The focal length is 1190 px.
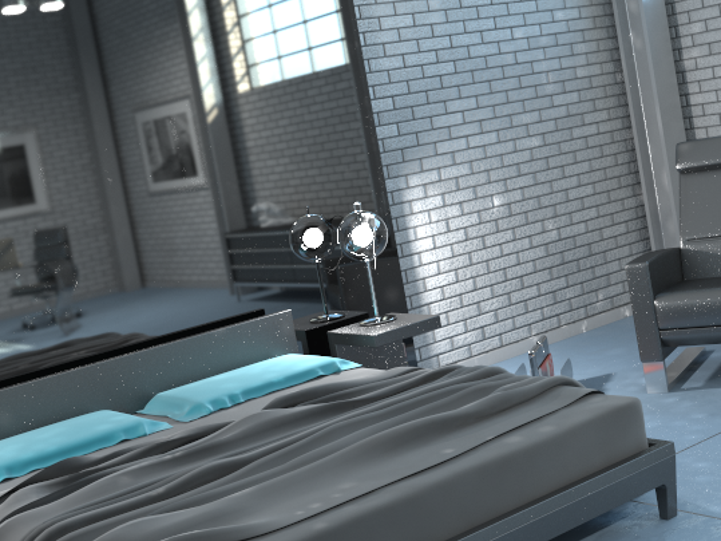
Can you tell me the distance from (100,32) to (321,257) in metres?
1.53

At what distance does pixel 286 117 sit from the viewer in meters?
5.83

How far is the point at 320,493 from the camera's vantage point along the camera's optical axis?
3486mm

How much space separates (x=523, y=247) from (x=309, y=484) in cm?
361

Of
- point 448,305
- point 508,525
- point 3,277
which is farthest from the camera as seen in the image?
point 448,305

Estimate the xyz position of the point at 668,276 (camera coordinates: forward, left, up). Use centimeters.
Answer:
(566, -148, -3)

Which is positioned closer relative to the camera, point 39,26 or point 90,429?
point 90,429

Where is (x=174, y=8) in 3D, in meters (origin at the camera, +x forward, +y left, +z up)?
(5.49, 0.86, 1.21)

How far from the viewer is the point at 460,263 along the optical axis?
262 inches

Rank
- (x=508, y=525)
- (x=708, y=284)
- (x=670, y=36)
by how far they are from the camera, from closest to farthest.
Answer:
(x=508, y=525), (x=708, y=284), (x=670, y=36)

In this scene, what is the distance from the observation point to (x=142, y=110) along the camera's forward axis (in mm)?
5397

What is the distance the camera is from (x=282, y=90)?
5.82m

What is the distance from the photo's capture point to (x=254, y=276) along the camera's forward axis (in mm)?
5728

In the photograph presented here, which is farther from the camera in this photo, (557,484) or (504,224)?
(504,224)

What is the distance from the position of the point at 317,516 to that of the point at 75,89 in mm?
2654

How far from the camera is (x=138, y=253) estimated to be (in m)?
5.39

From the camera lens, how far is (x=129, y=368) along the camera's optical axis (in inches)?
205

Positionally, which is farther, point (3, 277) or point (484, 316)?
point (484, 316)

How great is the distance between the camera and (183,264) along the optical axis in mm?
5514

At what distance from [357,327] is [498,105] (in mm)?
1783

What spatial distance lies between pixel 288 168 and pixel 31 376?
5.20 ft

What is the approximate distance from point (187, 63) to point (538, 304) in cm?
263

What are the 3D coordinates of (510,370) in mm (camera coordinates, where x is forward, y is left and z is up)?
(6542, -826, -547)
